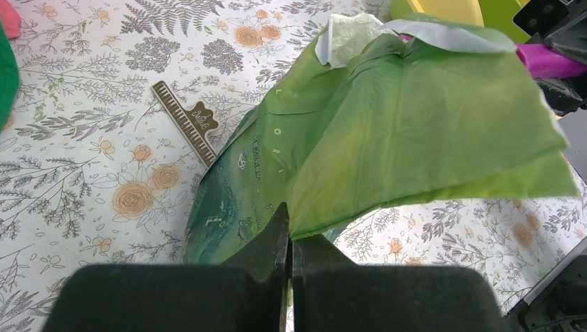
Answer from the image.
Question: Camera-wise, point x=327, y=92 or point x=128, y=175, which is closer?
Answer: point x=327, y=92

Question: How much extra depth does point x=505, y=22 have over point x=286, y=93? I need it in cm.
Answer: The gap is 42.6cm.

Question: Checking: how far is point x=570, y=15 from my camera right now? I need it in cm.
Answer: I'd say 29.2cm.

